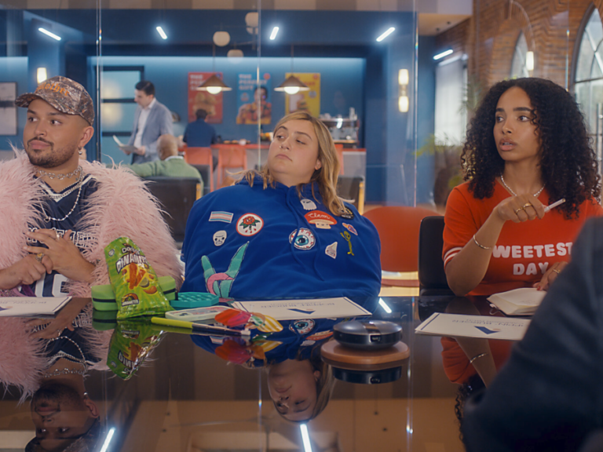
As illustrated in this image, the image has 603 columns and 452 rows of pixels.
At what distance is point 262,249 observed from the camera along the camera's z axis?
1.85 meters

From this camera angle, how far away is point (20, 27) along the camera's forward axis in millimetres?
5801

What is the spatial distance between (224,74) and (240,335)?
5.57 meters

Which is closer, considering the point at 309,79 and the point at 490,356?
the point at 490,356

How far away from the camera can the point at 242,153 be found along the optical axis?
6.72 meters

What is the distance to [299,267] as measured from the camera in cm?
182

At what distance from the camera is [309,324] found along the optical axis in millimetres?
1162

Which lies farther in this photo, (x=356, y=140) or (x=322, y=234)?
(x=356, y=140)

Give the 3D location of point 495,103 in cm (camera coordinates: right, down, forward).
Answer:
(68, -43, 204)

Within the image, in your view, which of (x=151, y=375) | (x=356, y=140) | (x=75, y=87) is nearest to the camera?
(x=151, y=375)

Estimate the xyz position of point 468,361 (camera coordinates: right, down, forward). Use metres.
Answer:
(0.26, 0.21, 0.91)

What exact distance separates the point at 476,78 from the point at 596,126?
249 cm

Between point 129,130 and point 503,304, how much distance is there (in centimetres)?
553

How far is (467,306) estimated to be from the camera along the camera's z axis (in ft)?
4.51

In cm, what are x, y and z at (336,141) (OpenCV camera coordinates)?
(47, -113, 776)

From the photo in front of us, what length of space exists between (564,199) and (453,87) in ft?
28.2

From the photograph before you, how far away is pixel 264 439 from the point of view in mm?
654

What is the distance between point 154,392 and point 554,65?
761cm

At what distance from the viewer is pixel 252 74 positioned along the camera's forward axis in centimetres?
623

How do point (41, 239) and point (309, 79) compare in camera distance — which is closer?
point (41, 239)

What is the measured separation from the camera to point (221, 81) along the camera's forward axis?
6335mm

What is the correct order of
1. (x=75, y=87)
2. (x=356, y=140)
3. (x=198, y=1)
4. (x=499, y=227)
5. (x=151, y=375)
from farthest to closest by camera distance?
(x=356, y=140) > (x=198, y=1) > (x=75, y=87) > (x=499, y=227) > (x=151, y=375)

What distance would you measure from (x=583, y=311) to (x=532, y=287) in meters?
1.36
